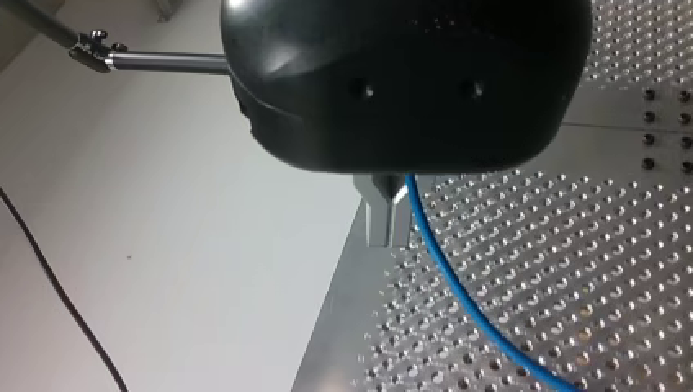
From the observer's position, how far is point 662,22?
1.815ft

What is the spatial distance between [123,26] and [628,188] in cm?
229.0

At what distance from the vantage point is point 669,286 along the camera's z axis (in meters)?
0.386

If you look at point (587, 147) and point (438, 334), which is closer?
point (438, 334)

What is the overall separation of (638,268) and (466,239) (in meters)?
0.137

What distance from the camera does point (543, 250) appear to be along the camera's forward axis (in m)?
0.426

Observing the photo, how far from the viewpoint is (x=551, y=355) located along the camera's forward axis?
1.248 feet

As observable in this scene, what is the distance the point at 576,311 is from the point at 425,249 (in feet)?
0.433

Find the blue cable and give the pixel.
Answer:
[464, 299]

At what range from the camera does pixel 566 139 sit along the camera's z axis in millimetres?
490

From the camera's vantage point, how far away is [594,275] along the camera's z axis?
405 mm

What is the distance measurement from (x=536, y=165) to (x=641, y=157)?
0.298 feet

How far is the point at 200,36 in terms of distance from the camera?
2007 mm

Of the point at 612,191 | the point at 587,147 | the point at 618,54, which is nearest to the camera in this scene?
the point at 612,191

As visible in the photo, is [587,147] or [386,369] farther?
[587,147]

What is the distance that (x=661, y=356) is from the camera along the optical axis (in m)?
0.359

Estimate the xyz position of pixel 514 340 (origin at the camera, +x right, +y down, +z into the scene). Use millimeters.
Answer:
(126, 101, 388)

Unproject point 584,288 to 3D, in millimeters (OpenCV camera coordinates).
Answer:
(188, 62, 405)
